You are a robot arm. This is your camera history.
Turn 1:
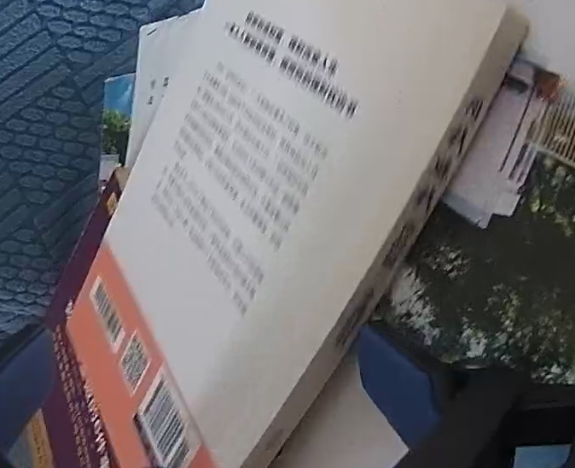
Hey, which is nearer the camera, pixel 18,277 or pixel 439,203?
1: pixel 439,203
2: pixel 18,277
1: pixel 439,203
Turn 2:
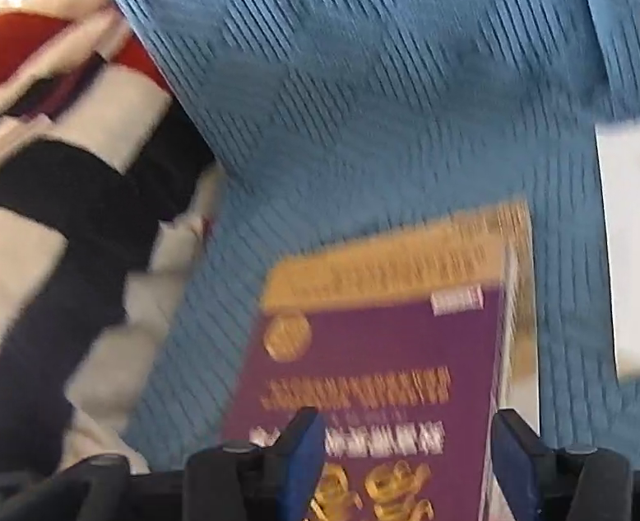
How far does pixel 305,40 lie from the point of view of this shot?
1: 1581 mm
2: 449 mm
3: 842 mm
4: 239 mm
2: 449 mm
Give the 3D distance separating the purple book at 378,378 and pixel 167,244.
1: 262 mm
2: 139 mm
1: 262 mm
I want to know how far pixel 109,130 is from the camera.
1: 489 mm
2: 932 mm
1: 489 mm
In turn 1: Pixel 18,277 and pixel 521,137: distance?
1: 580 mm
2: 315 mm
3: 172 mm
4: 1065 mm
2: 315 mm
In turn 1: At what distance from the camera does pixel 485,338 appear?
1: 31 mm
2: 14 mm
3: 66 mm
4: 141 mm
4: 141 mm
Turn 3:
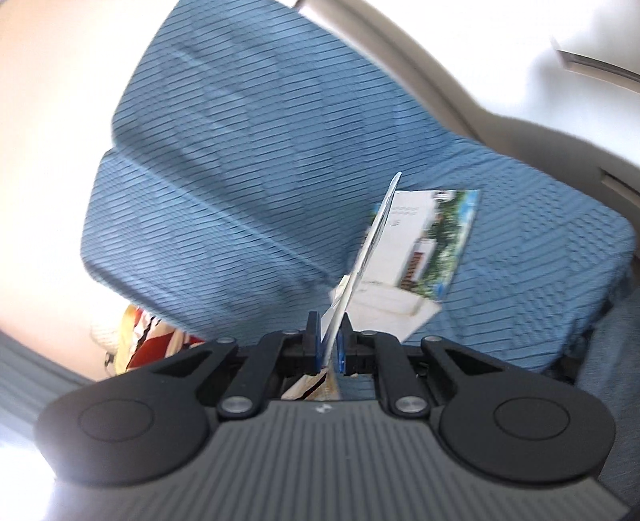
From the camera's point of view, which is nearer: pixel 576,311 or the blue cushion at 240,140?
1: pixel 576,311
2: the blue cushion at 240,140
1: pixel 576,311
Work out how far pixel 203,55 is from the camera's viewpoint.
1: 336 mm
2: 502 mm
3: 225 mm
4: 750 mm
1: 336 mm
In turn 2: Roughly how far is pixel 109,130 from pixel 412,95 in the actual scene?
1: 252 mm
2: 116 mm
1: 252 mm
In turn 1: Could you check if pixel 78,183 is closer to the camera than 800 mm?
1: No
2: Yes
2: Yes
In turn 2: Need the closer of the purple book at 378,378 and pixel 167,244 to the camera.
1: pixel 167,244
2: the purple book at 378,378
2: the purple book at 378,378
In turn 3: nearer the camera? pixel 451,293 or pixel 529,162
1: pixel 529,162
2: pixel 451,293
2: pixel 451,293
